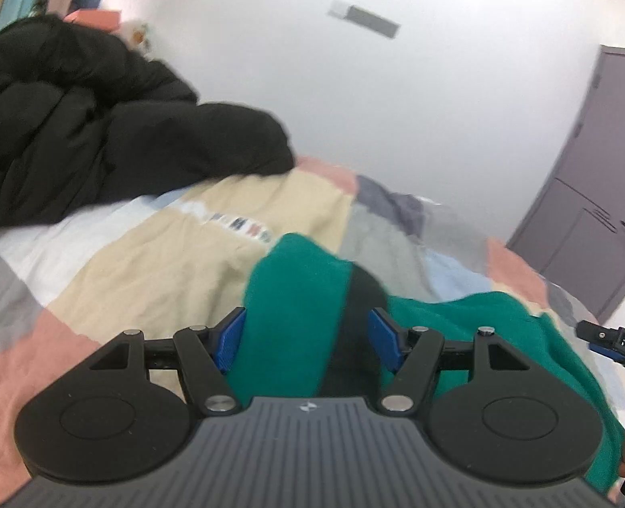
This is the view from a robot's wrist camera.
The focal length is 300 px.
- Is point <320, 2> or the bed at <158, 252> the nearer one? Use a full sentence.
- Between point <320, 2> and the bed at <158, 252>, the lens is nearest to the bed at <158, 252>.
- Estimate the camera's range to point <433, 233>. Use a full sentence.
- From the lens, point <433, 233> is about 22.1 inches away.
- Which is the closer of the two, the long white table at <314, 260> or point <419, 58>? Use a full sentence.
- I'd need a view that shows the long white table, and this one doesn't.
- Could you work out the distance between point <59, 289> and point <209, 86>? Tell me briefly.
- Straight-line distance, point <59, 289> to point <209, 86>: 61.9 inches.
